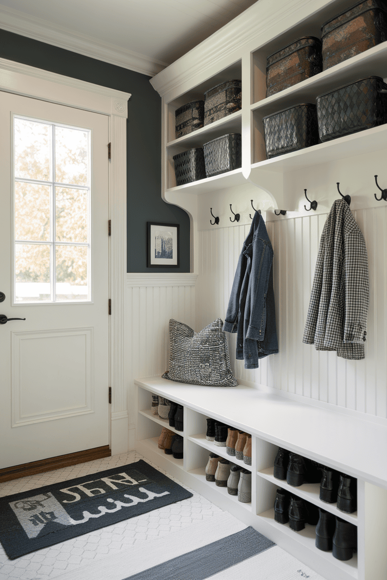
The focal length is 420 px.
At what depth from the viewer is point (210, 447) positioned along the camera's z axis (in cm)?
219

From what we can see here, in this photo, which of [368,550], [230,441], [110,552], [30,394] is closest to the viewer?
[368,550]

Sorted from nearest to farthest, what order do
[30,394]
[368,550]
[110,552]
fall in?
[368,550] < [110,552] < [30,394]

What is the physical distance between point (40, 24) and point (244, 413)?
7.90 feet

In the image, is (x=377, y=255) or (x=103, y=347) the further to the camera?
(x=103, y=347)

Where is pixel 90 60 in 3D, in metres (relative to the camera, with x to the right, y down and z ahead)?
(-0.64, -1.44, 2.64)

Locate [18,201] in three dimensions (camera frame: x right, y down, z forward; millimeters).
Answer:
(-999, -504, 2406)

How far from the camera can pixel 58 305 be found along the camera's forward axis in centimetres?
254

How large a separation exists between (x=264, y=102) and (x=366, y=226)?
2.55 ft

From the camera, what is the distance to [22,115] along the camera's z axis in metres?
2.40

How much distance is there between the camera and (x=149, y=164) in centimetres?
289

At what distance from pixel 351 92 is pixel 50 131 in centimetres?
171

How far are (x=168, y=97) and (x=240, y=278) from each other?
1.36m

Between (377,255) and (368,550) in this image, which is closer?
(368,550)

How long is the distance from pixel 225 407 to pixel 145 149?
1.79m

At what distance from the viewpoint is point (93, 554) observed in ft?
5.75

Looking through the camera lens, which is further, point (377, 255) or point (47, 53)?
point (47, 53)

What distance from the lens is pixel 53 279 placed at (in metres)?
2.52

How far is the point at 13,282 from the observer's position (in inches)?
94.1

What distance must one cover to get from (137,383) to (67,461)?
2.05 feet

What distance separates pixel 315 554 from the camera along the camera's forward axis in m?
1.62

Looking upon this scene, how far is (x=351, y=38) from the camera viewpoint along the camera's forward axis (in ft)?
5.46

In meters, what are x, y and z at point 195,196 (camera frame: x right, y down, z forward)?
(0.02, -0.68, 3.04)
